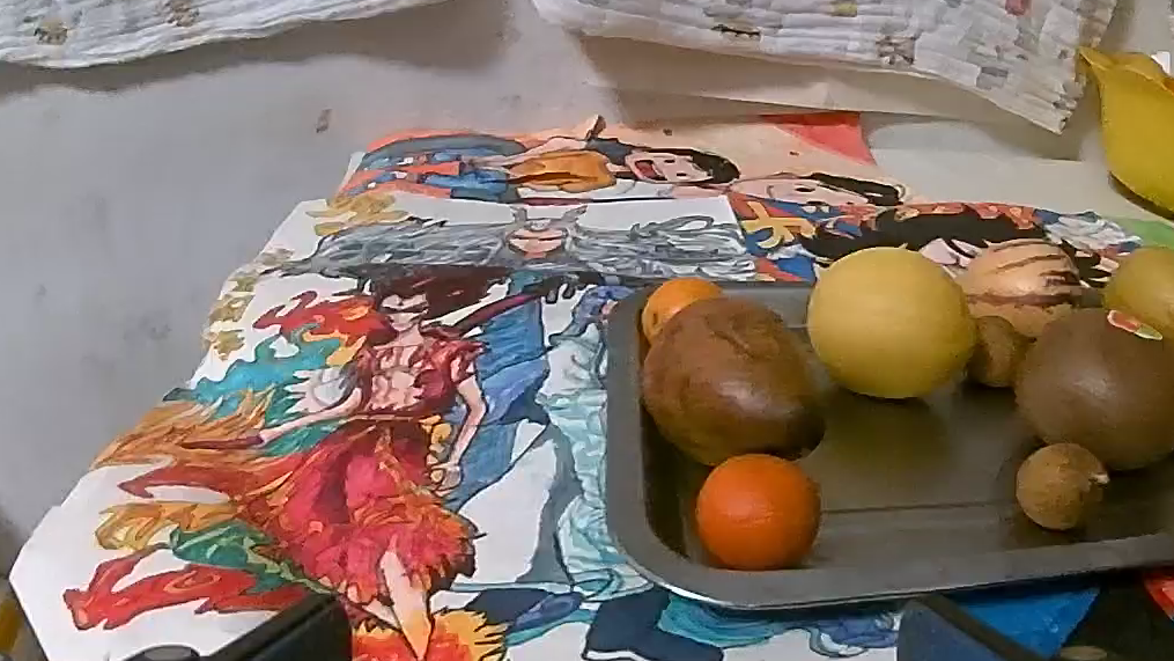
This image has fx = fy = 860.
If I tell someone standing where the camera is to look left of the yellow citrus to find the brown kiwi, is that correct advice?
No
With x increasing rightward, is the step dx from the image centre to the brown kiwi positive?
Yes
